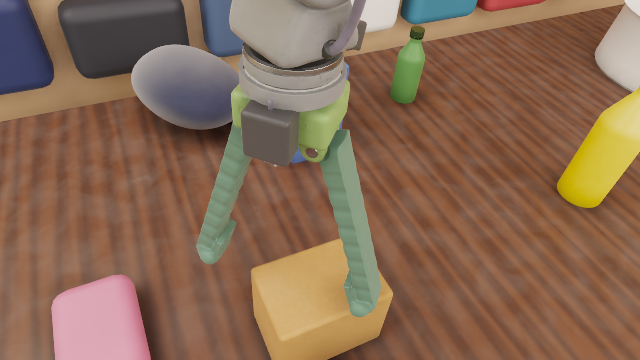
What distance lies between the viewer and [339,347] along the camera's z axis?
0.49 meters

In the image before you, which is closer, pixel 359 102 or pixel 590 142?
pixel 590 142

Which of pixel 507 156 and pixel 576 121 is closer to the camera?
pixel 507 156

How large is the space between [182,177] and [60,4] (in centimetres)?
45.8

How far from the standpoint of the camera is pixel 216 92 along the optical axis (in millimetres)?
713

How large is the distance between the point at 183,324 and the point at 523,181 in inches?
23.00

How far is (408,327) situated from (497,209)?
0.27m

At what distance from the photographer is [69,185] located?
2.186 ft

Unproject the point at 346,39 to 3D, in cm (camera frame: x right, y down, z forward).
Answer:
(1.4, -7.6, 23.4)

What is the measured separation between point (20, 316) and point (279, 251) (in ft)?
1.04

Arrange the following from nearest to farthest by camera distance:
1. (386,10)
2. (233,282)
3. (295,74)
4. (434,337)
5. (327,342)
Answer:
(295,74) < (327,342) < (434,337) < (233,282) < (386,10)

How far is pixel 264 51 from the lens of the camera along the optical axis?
0.24 m

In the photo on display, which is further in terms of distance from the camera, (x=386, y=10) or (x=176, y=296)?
(x=386, y=10)

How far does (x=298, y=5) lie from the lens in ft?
0.73

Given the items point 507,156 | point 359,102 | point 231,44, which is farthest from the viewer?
point 231,44

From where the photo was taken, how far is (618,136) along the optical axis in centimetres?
61.2

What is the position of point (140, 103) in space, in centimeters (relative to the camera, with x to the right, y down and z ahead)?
(-34.2, -14.6, 82.8)

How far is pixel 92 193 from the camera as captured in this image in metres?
0.66

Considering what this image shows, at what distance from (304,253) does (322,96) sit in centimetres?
25.9

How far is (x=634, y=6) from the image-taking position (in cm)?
108.5

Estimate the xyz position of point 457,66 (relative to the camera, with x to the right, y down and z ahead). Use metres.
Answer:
(0.321, -0.265, 1.015)

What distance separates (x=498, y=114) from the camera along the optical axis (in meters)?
0.89

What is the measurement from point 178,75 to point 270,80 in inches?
19.88
